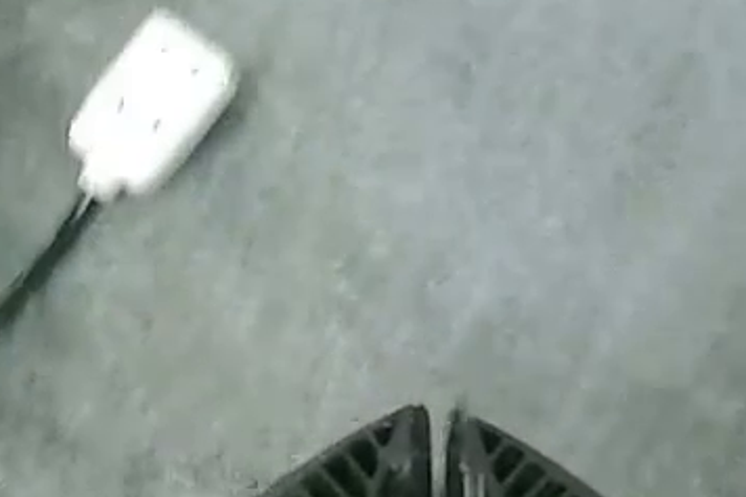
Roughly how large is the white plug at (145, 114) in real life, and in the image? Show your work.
True span ≈ 6.1 cm
Opposite edges: (85, 192), (205, 38)
Span in pixels = √((205 - 85)² + (192 - 38)²) = 195 px
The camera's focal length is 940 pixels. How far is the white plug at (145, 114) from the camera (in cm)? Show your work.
Distance = focal length · true span / span in pixels = 940 · 6.1 / 195 = 29.4 cm
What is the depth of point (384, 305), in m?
0.322
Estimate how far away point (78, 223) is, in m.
0.300
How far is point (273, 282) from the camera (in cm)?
31.4
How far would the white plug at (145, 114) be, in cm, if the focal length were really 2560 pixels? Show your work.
Distance = focal length · true span / span in pixels = 2560 · 6.1 / 195 = 80.1 cm
